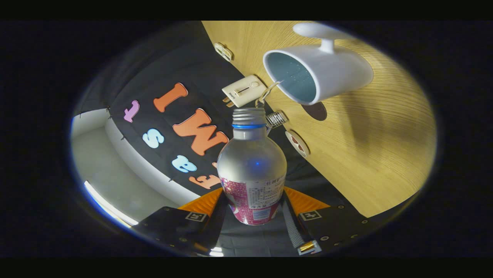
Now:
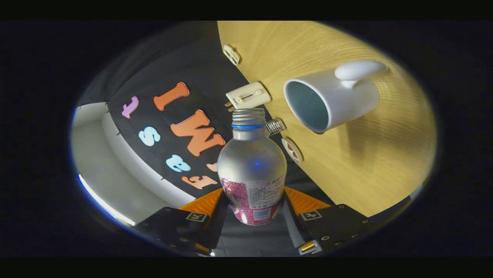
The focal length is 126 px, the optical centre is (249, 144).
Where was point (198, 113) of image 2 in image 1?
[198, 112]
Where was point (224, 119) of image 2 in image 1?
[225, 115]
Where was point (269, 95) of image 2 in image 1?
[265, 86]
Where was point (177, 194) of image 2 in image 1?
[185, 194]
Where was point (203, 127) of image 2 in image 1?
[205, 126]
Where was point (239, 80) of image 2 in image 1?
[235, 77]
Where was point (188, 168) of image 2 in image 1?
[195, 168]
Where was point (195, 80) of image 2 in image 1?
[193, 79]
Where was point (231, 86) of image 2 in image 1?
[227, 83]
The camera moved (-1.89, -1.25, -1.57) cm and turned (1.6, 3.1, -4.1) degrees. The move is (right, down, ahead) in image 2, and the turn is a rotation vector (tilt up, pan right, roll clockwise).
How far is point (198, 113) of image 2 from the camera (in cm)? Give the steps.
Same point in image 1: (198, 112)
Lens distortion: too large to triangulate
Depth ≈ 83.5 cm
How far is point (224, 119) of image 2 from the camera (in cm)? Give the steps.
Same point in image 1: (225, 115)
Lens distortion: too large to triangulate
Depth ≈ 89.8 cm
